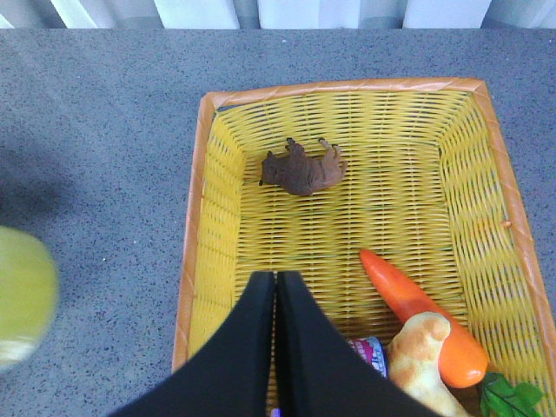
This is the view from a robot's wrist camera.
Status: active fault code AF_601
Which is at a greater distance from the camera, the orange carrot at (460, 356) or the small brown toy animal at (302, 169)? -> The small brown toy animal.
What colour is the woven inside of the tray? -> Yellow
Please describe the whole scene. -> A woven tray with a tan rim sits on a speckled grey surface, with a dark gripper reaching in from the bottom. Inside are a small brown toy animal, a carrot, a lumpy beige object and a purple and white item partly hidden by the gripper. A blurry pale yellow-green object is at the left edge.
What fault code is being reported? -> AF_601
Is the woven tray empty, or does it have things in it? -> It has things in it
Depth to point (164, 353), please. In mm, please. -> 402 mm.
